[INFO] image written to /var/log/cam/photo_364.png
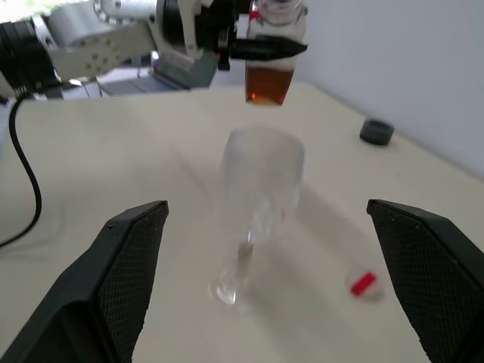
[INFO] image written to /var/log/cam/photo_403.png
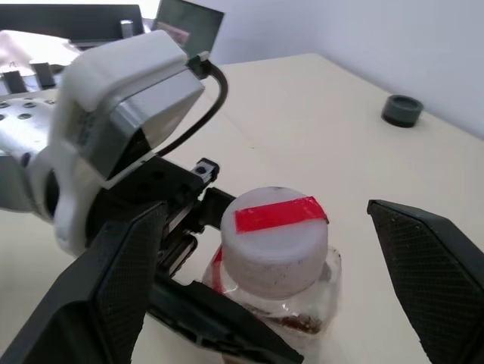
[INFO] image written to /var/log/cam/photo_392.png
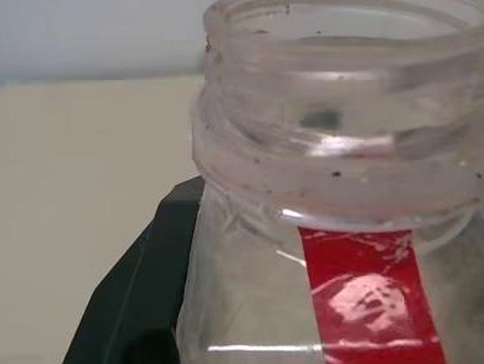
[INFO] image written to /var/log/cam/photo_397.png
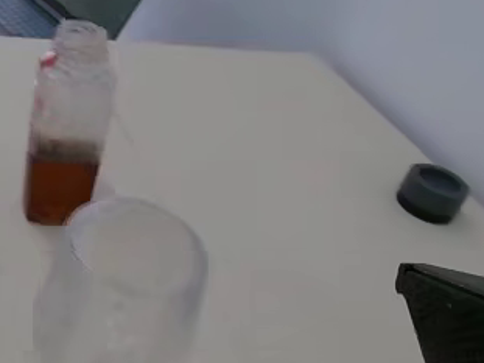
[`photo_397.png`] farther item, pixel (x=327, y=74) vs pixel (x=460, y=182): Pixel (x=327, y=74)
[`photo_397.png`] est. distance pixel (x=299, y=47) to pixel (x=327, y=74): 11.6 cm
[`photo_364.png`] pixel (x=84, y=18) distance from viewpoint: 26.7 cm
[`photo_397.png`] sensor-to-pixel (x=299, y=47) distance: 101.3 cm
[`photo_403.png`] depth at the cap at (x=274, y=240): 10.2 cm
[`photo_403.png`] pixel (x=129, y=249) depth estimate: 7.2 cm
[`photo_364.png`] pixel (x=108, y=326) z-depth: 6.0 cm
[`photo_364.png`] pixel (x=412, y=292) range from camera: 7.8 cm
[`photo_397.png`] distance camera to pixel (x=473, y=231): 67.0 cm
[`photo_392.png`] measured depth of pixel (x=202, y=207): 7.2 cm
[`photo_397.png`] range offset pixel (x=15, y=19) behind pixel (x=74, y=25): 71.6 cm
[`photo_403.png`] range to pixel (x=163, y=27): 108.9 cm
